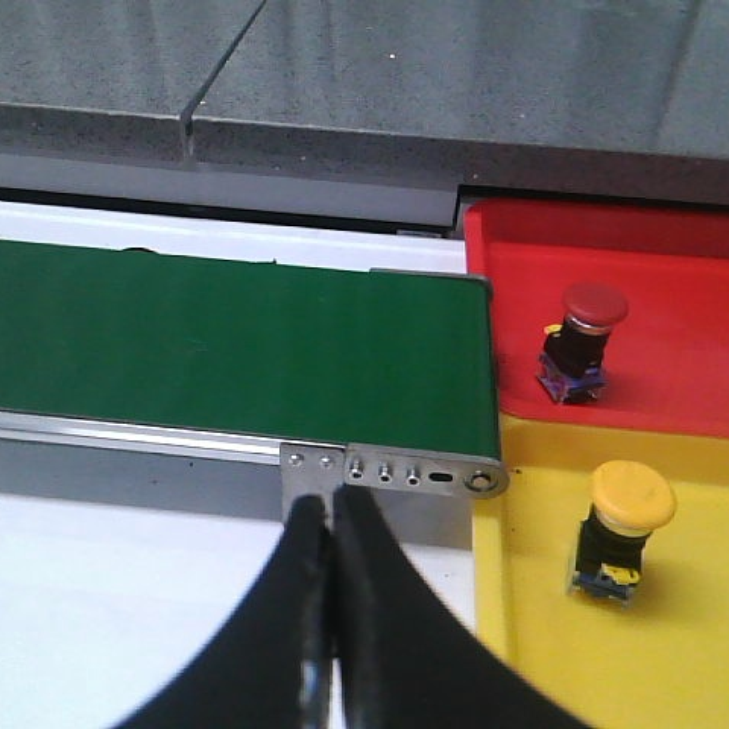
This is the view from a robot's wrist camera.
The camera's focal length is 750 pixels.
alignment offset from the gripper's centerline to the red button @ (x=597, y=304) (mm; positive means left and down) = -156, 61
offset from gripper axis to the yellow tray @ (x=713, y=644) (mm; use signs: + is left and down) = -184, 193
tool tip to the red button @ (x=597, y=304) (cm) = 36.9
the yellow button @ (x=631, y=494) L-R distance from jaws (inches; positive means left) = -5.3
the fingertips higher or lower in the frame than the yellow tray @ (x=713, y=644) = higher
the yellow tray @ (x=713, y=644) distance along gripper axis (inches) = 7.7
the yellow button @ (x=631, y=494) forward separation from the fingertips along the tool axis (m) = 0.200
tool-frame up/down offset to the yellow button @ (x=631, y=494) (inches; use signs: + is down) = 4.4
